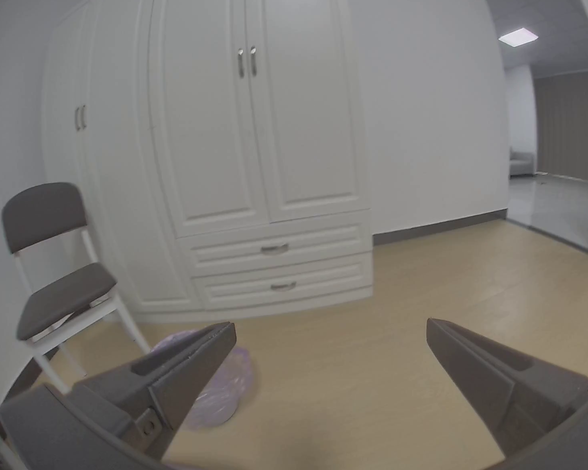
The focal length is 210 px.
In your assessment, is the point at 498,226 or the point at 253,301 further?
the point at 498,226

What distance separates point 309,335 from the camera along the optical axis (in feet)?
2.665

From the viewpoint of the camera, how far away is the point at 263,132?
0.683 m

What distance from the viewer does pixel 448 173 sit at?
126.2cm

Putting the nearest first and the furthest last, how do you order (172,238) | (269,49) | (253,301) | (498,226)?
(269,49) < (172,238) < (253,301) < (498,226)

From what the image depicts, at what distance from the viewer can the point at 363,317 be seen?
846 mm

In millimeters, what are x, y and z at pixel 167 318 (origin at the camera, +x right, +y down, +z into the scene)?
(-657, 428, 974)

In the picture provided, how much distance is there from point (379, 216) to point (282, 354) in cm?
107.7

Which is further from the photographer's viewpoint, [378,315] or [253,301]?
[253,301]

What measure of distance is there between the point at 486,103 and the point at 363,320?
1915 mm

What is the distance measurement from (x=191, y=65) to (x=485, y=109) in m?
2.021

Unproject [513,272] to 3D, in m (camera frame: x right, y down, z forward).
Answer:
(1.209, 0.242, 0.768)

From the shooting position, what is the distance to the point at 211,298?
0.918 m

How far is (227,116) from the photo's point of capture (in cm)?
66.0

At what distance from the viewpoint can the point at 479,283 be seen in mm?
807

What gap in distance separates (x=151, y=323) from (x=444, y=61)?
253.1cm

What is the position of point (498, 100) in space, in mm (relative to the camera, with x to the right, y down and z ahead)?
(1711, -1150, 1021)

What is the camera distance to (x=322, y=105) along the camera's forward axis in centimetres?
65.0

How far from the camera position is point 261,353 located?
76.2 cm

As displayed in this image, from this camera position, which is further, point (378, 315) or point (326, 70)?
point (378, 315)

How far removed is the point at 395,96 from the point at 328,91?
80.3 centimetres

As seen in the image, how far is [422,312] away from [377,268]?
0.436m

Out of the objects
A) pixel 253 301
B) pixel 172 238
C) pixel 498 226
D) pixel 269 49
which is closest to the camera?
pixel 269 49
